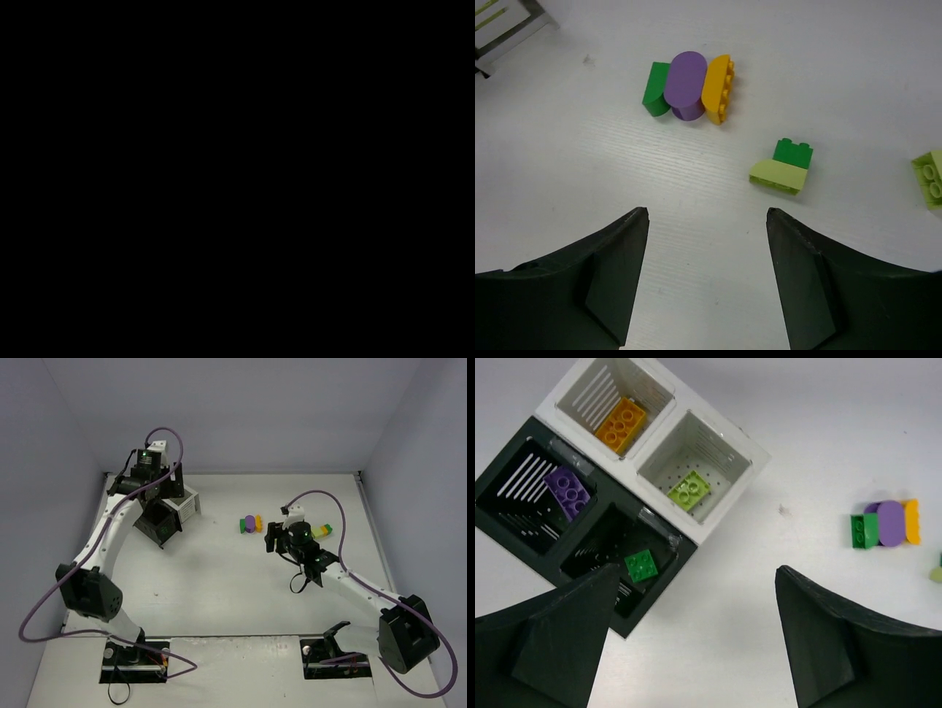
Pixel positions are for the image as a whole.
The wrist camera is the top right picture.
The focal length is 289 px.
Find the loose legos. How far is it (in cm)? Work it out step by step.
Position in the image: (686, 84)
Edge pixels: (682, 119), (687, 51)
Apparent size = sqrt((687 - 682)**2 + (119 - 51)**2) = 68 px
Actual size ~ 6.8 cm
Distance = focal length * actual size / apparent size = 289 * 6.8 / 68 = 28.9 cm
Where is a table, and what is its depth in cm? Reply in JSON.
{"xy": [584, 160], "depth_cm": 31.0}
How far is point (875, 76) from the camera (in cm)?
28.6
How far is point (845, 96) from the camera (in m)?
0.286
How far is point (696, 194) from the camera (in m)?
0.284
